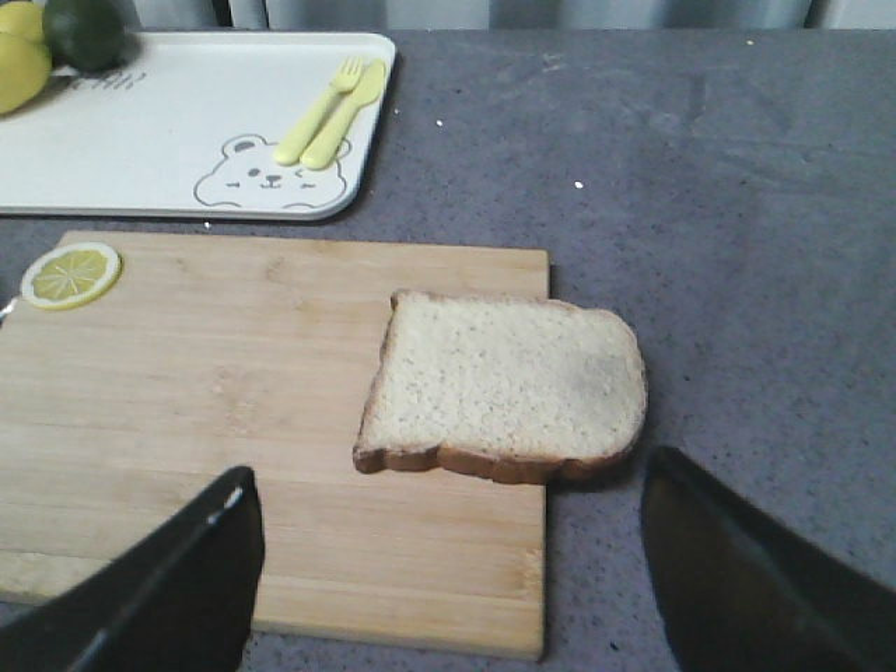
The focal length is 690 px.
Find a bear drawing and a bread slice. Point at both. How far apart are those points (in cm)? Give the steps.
Bear drawing: pixel (247, 178), depth ≈ 53.1 cm
Bread slice: pixel (499, 388), depth ≈ 34.4 cm
Gap in the image plane ≈ 22.9 cm
Depth gap = 53.1 - 34.4 = 18.7 cm
Distance = √(gap in the image plane² + depth gap²) = √(22.9² + 18.7²) = 29.6 cm
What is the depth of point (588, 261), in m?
0.45
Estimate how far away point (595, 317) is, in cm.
37.2
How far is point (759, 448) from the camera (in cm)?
35.2
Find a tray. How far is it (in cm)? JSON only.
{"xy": [163, 136], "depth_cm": 57.6}
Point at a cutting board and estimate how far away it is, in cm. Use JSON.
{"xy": [228, 350], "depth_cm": 39.3}
